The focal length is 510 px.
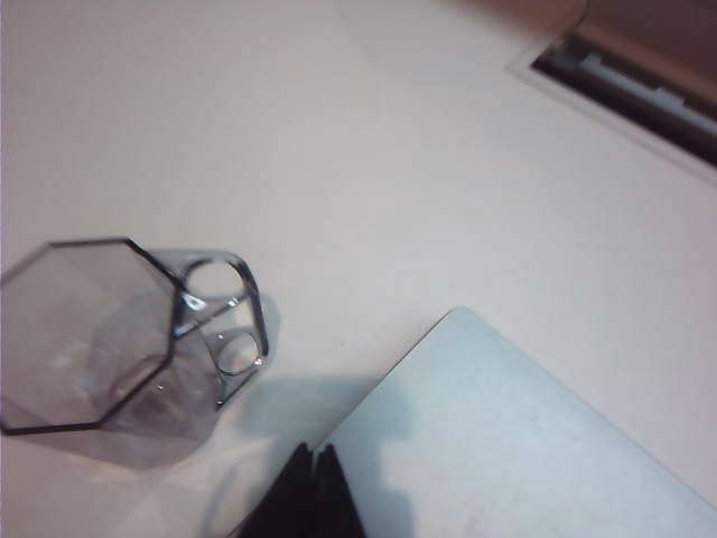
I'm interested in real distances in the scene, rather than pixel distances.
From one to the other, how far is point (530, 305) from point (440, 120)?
0.519 ft

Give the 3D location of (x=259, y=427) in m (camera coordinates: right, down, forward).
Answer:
(-0.056, 0.086, 0.273)

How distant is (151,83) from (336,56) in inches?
5.78

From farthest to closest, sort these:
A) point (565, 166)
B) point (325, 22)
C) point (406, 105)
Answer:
point (325, 22) > point (406, 105) > point (565, 166)

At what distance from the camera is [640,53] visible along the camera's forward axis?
0.424m

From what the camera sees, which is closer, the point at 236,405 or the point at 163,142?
the point at 236,405

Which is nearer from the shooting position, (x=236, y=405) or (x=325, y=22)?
(x=236, y=405)

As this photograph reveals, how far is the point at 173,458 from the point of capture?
0.265 m

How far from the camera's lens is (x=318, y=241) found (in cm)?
33.0

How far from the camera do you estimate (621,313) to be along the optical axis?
0.307m

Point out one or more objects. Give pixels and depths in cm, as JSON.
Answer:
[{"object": "cup", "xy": [112, 348], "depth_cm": 29.2}]

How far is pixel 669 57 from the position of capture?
0.419 meters

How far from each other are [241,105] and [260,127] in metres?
0.027

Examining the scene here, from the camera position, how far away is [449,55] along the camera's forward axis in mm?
418

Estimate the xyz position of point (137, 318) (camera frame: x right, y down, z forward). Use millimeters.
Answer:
(-127, 29, 286)

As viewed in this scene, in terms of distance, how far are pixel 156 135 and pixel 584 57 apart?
343 millimetres

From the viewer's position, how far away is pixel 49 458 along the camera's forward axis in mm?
264

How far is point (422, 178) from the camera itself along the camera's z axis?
356mm
